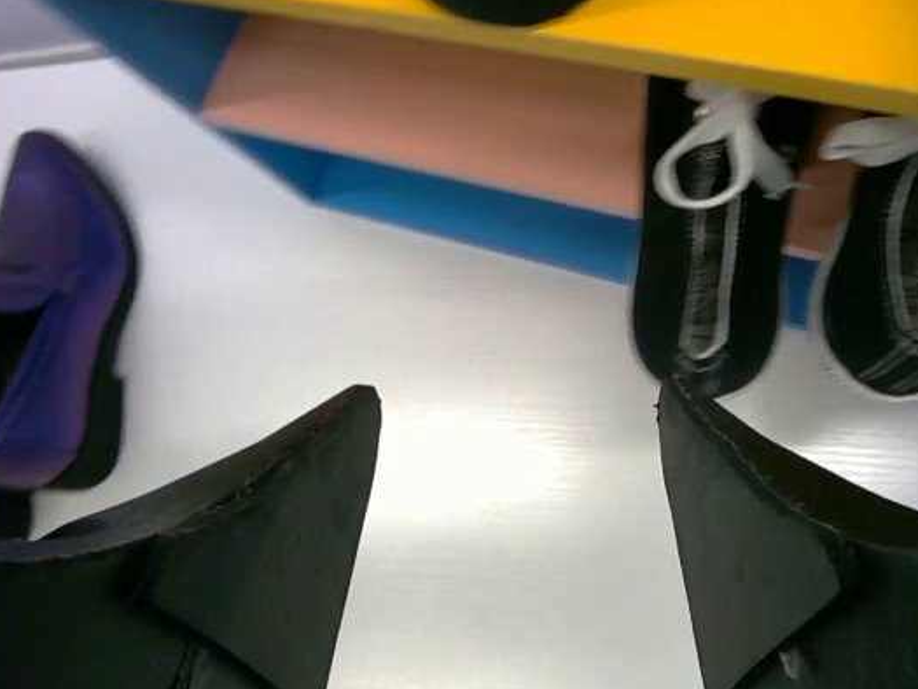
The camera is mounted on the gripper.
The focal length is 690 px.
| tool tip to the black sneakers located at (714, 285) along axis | 8.8 cm |
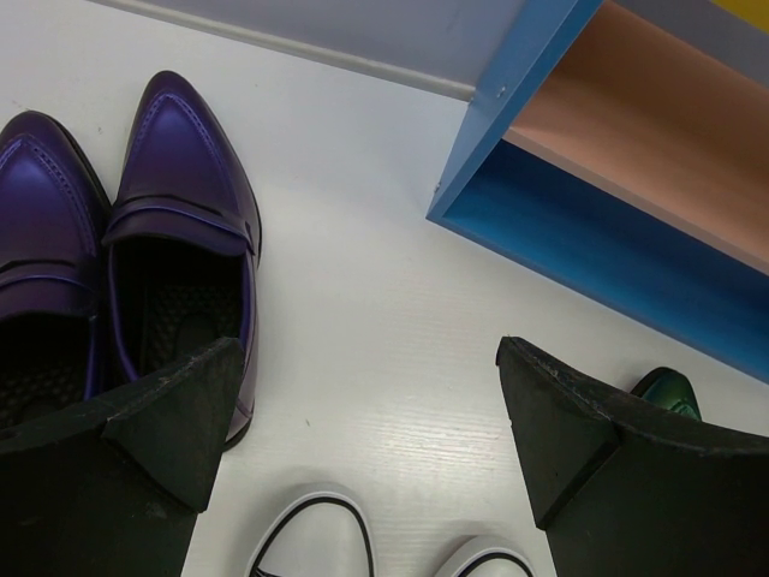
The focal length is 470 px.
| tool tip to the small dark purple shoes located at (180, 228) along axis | 13.3 cm |
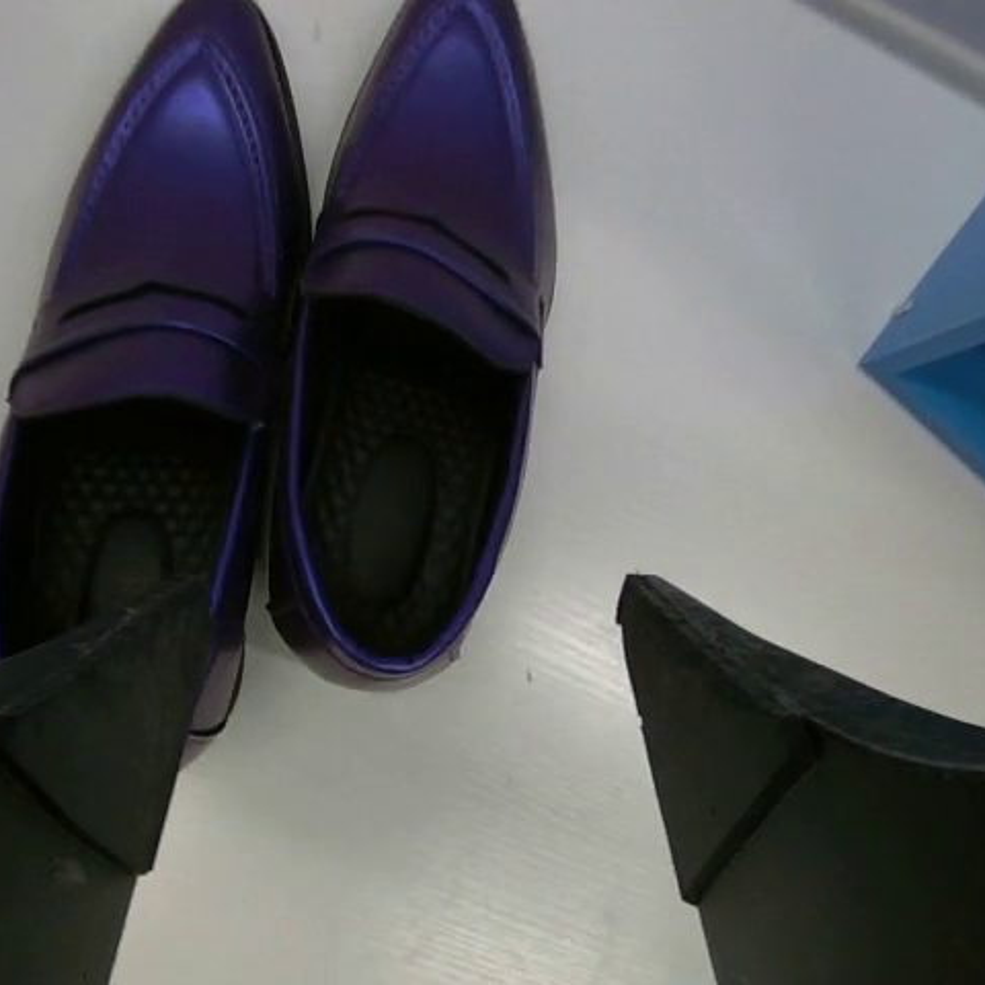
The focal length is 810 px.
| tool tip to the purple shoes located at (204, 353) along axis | 11.1 cm |
